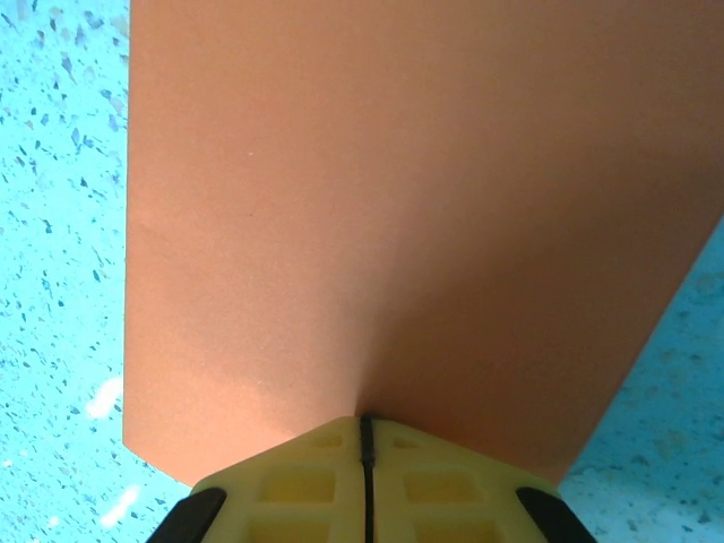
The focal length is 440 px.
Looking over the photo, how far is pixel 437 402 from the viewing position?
0.082m

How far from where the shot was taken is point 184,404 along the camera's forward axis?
109 mm

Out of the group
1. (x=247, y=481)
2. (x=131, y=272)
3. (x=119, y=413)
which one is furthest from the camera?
(x=119, y=413)

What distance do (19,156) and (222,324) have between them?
0.064 meters

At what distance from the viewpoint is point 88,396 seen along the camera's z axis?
127 millimetres

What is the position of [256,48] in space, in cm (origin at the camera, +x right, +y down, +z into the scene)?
(-1.7, -3.7, 7.1)

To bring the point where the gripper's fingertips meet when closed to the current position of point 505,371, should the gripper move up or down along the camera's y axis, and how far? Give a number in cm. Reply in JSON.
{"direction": "up", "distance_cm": 1.8}

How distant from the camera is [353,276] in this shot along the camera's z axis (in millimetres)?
79

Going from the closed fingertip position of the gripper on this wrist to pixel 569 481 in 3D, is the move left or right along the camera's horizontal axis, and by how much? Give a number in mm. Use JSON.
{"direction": "right", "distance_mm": 36}

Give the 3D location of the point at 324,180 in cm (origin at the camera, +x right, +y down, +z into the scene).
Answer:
(-0.7, -1.6, 7.5)

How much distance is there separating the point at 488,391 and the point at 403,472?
2.1 cm

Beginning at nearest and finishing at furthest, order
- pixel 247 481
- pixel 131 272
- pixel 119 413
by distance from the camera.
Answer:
pixel 247 481 → pixel 131 272 → pixel 119 413

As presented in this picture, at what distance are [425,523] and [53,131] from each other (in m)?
0.107

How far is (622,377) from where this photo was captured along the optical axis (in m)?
0.068

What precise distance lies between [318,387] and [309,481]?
0.022 meters

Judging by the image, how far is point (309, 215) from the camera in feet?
0.256

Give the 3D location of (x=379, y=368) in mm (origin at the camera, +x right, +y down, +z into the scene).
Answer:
(3, 17, 84)

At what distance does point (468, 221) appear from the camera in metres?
0.068

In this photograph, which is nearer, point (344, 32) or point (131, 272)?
point (344, 32)

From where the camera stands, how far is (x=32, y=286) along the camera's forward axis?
0.391ft

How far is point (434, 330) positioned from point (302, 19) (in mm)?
54

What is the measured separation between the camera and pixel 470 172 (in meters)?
0.066

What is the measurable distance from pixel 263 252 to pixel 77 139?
0.050 m

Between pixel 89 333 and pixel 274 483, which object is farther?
pixel 89 333

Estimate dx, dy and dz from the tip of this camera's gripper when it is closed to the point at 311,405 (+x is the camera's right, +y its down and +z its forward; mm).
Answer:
(-12, -7, 0)

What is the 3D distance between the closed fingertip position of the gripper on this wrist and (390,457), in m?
0.022
